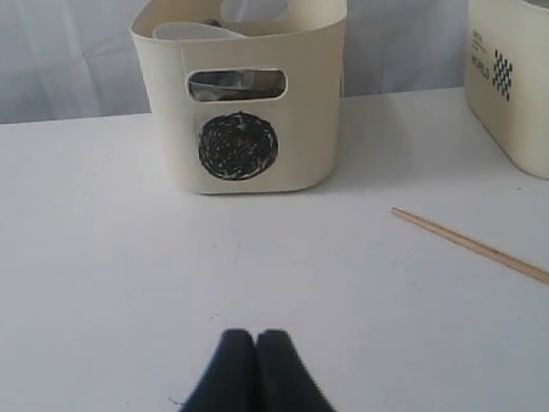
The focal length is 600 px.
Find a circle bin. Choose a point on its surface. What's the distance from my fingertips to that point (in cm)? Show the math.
Where the fingertips would meet: at (255, 373), depth ~ 12.0 cm
Circle bin: at (244, 106), depth ~ 47.3 cm
Forward = object depth - fingertip depth = 47.3 - 12.0 = 35.3 cm
Right of the fingertips ~ -0.3 cm
Down from the fingertips ~ -11.7 cm
Straight-line distance = sqrt(forward**2 + right**2 + down**2) = sqrt(35.3**2 + (-0.3)**2 + (-11.7)**2) = 37.2 cm
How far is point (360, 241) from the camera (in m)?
0.455
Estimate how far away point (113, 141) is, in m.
0.660
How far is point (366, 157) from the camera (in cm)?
57.7
